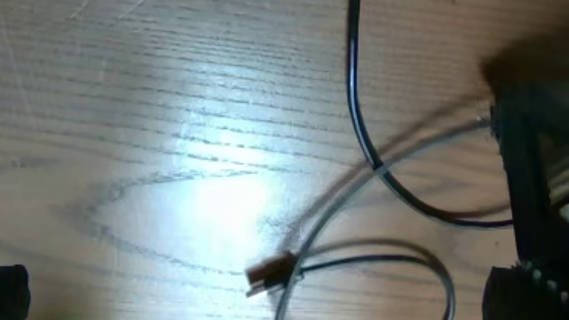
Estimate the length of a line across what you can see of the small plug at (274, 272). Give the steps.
Real size ≈ 2.9 cm
Endpoints: (249, 282), (294, 265)
Size in the image = √((294 − 249)² + (282 − 265)²) = 48 px
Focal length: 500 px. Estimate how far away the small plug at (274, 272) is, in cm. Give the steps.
Depth = focal length × real size / size in the image = 500 × 2.9 / 48 = 30.2 cm
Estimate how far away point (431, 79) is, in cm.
24.6
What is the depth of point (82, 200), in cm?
26.5
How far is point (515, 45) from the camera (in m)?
0.240
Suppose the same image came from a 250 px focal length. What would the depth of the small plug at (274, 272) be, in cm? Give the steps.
Depth = focal length × real size / size in the image = 250 × 2.9 / 48 = 15.1 cm
